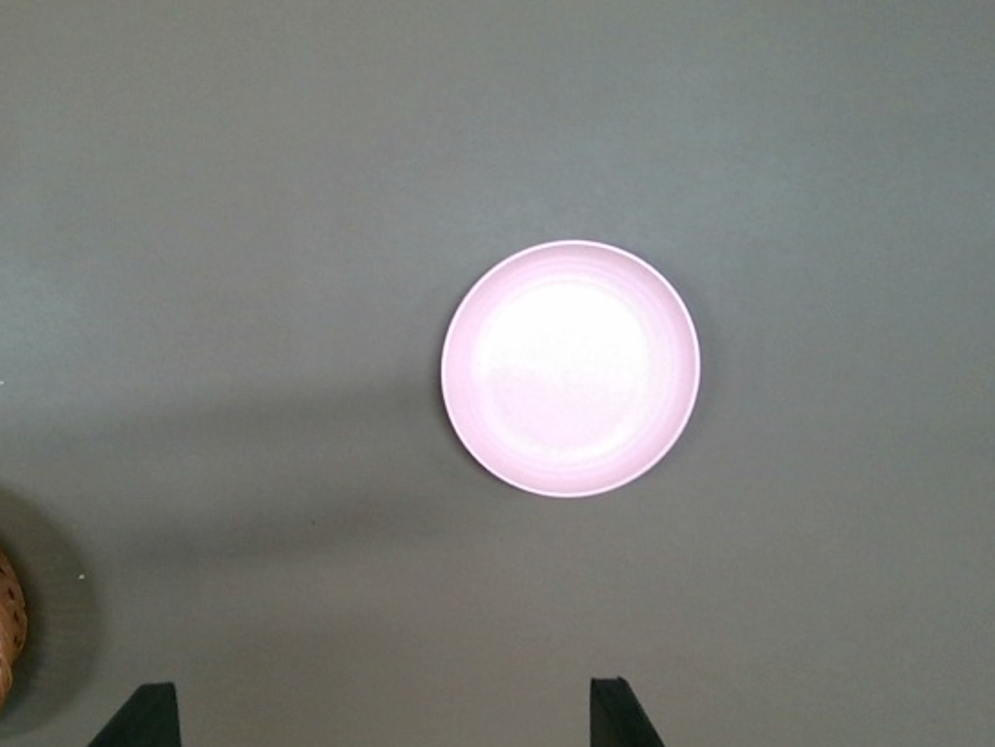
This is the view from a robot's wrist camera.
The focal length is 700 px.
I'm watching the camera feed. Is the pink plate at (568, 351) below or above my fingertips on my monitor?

above

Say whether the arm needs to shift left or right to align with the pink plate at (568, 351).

right

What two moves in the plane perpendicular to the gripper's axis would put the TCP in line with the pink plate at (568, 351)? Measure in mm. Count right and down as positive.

[123, -81]

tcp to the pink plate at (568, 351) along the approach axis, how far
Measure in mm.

401

